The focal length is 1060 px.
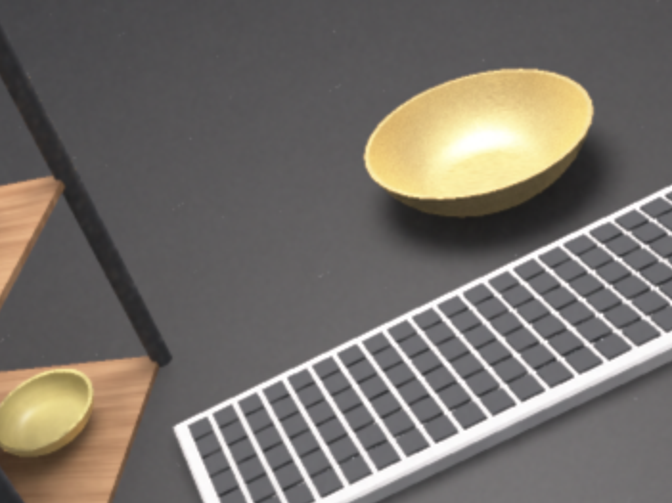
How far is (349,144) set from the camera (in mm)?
980

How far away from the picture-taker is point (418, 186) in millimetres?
881

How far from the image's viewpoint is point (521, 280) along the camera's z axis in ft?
2.465

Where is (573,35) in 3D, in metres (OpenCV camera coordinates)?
(0.206, -0.192, 1.013)

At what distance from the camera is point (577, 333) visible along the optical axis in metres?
0.698

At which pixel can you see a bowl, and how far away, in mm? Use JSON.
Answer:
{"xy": [43, 414], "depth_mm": 784}

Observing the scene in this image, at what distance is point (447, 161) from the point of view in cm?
90.4

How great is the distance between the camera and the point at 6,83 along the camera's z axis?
65.5 cm

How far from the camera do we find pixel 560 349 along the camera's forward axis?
0.687m

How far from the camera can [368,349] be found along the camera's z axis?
73.3 centimetres

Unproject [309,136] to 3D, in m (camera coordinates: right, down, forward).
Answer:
(-0.027, -0.107, 1.012)
